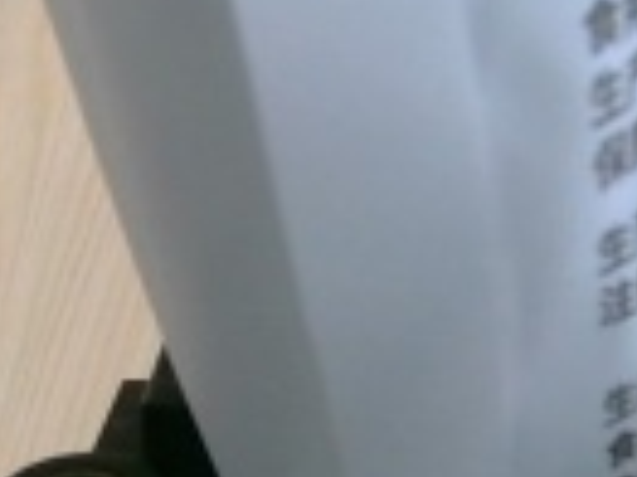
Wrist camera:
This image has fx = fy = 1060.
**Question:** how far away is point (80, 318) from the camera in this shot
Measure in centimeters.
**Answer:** about 32.8 centimeters

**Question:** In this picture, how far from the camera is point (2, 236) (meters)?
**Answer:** about 0.281 meters

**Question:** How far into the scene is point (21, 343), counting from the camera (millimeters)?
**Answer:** about 309 millimeters

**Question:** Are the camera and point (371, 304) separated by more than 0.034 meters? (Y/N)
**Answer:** Y

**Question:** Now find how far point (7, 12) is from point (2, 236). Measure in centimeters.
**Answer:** about 6.2 centimeters

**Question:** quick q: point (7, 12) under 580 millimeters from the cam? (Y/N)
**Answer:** Y

